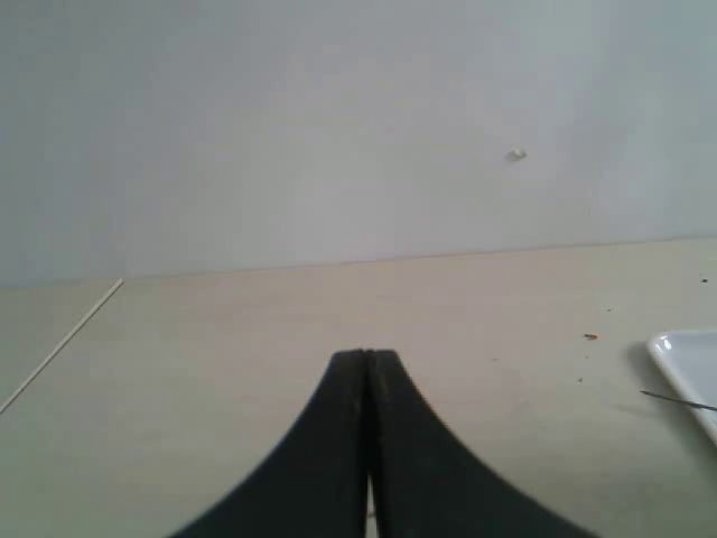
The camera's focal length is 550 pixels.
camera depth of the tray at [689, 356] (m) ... 0.467
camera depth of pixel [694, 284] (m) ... 0.578
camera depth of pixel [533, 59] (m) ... 0.581
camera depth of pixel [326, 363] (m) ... 0.509
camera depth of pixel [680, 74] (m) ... 0.584
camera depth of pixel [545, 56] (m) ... 0.579
